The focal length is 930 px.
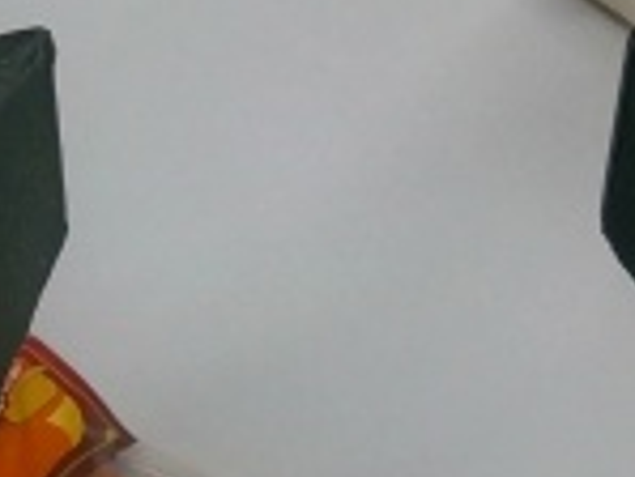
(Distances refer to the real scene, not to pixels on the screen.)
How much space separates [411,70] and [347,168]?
6.6cm

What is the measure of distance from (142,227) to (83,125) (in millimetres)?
47

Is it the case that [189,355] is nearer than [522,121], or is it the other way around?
[189,355]

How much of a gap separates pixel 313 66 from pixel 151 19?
0.214 ft

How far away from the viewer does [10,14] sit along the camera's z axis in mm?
332

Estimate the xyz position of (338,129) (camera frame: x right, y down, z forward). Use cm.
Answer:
(0.7, -3.9, 33.1)

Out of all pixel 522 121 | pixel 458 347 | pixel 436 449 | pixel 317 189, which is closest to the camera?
pixel 436 449

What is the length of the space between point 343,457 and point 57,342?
8.2 centimetres

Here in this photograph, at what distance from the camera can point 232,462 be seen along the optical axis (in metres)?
0.24

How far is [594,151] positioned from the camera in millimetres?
354

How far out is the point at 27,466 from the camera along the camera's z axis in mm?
215

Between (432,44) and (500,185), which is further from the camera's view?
(432,44)

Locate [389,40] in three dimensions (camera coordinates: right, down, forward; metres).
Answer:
(0.029, -0.081, 0.372)

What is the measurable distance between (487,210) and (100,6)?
0.17 meters

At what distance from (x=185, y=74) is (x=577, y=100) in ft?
0.52

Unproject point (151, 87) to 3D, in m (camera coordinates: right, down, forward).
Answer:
(-0.059, -0.054, 0.324)

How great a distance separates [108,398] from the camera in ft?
0.80

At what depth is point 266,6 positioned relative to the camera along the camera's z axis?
1.212 ft

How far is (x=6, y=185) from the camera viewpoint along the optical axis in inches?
3.40

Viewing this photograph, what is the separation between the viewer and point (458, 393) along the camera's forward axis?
27.1 cm

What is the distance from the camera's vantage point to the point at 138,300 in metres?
0.27

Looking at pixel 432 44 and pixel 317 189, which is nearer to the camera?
pixel 317 189

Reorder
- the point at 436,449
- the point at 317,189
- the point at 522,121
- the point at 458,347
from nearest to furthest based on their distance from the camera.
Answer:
the point at 436,449 < the point at 458,347 < the point at 317,189 < the point at 522,121
